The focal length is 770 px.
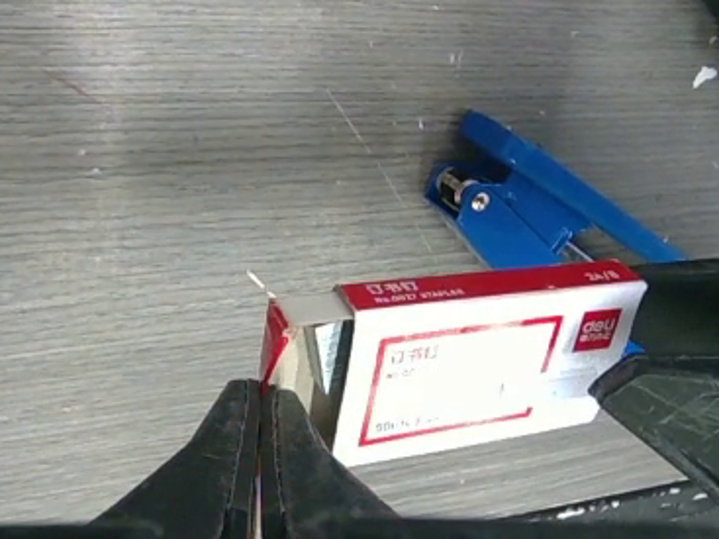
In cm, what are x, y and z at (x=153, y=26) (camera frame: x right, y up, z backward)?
(-5.7, 6.7, -20.9)

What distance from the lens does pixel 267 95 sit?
0.230 m

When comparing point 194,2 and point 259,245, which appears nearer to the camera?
point 194,2

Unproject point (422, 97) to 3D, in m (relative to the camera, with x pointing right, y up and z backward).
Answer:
(0.019, 0.055, -0.253)

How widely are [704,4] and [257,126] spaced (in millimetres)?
167

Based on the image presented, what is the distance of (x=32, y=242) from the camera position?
0.705 ft

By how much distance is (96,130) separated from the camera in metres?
0.212

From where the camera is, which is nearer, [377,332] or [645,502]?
[377,332]

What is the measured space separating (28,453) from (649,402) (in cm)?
18.6

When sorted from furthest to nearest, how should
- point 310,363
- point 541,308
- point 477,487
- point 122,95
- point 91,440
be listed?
point 477,487, point 91,440, point 122,95, point 541,308, point 310,363

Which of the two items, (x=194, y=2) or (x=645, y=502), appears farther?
(x=645, y=502)

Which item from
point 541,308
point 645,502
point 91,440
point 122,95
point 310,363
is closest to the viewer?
point 310,363

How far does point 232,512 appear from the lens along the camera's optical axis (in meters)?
0.083

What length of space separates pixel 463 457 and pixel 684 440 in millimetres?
168

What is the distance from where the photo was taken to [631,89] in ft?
0.947

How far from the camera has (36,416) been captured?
0.234 metres

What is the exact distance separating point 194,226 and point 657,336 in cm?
13.2

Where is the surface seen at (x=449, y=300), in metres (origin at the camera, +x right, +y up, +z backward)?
(0.017, -0.006, -0.149)

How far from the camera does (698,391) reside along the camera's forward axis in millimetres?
152

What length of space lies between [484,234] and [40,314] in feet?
0.462

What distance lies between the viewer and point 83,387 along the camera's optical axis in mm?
238

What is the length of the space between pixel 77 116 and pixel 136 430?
0.349 feet

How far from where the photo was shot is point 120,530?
34 mm
